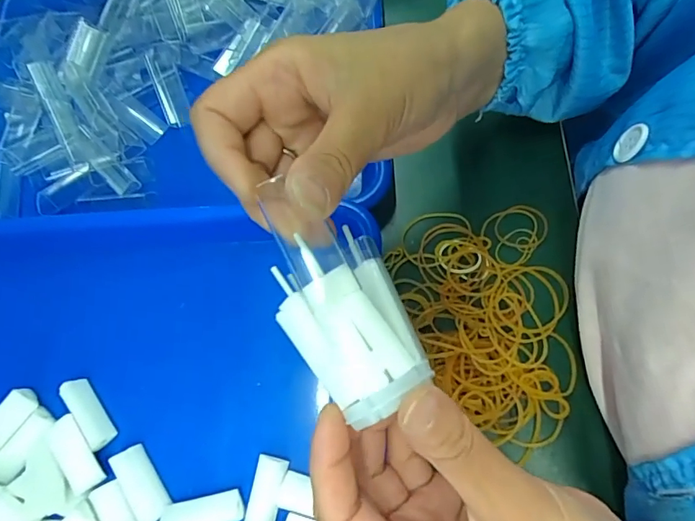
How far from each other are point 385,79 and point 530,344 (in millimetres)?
192

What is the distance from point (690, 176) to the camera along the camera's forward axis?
7.83 inches

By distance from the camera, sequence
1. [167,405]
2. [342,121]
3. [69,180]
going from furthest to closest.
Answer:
[69,180], [167,405], [342,121]

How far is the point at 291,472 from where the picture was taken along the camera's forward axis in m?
0.279

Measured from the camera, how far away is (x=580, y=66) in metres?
0.267

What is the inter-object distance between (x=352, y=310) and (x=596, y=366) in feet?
0.595

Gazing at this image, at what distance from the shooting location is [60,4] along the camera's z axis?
40.7 centimetres

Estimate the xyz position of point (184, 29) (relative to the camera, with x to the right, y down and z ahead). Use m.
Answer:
(-0.127, -0.181, 0.363)

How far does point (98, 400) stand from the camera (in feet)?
1.007

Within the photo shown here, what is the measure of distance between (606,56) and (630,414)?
207 millimetres

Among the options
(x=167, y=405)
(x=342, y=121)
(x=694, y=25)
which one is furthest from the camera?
(x=167, y=405)

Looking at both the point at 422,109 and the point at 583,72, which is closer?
the point at 422,109

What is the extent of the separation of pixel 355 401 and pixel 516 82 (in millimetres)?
186

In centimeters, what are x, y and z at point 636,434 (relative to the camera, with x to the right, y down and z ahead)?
(13.4, 8.1, 21.5)

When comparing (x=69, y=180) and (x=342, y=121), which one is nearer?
(x=342, y=121)

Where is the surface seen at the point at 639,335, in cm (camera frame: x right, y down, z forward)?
(13.6, 3.5, 21.6)

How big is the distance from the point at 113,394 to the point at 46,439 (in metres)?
0.045

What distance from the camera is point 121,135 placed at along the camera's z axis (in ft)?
1.168

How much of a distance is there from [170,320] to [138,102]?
0.584 ft

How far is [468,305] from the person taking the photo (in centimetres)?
30.0

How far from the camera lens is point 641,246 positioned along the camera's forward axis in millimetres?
219

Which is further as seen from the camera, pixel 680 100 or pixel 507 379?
pixel 507 379

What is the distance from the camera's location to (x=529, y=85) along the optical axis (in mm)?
248
